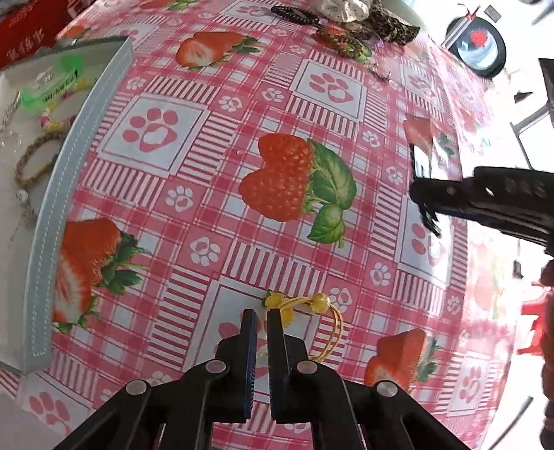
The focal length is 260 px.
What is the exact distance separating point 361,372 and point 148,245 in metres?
0.176

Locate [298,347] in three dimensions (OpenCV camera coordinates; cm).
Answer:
(0.8, 4.5, 8.7)

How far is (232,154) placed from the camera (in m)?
0.184

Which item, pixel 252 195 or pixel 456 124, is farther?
pixel 456 124

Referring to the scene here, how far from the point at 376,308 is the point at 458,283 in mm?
111

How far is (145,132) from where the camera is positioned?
17.3cm

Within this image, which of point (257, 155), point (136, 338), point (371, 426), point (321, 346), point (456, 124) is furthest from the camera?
point (456, 124)

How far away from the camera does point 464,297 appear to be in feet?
0.658

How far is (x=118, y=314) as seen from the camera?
0.135 m

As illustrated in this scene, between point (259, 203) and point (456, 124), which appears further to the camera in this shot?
point (456, 124)

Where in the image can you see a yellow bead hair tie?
(314, 305)

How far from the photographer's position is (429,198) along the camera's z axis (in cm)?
15.2

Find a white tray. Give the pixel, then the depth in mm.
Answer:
[65, 199], 135 mm

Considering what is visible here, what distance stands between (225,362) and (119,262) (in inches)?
4.53

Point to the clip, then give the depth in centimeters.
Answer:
(429,216), 16.2 centimeters

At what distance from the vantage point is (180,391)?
0.057 m

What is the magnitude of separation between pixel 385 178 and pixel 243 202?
128mm

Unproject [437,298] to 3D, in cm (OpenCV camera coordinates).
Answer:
(14.6, 6.2, 19.1)

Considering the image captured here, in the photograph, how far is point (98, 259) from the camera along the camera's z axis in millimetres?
141

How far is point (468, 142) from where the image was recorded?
28.2cm
